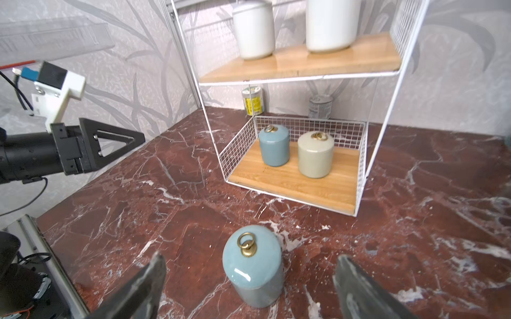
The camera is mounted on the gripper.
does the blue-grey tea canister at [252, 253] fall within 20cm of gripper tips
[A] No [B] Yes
[B]
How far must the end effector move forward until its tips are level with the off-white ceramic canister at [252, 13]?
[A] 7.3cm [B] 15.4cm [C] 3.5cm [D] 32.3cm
[D]
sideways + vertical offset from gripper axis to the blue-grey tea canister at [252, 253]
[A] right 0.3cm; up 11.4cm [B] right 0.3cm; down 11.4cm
[B]
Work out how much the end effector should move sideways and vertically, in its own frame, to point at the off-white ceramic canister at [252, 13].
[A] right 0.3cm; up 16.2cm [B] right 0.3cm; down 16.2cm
[A]
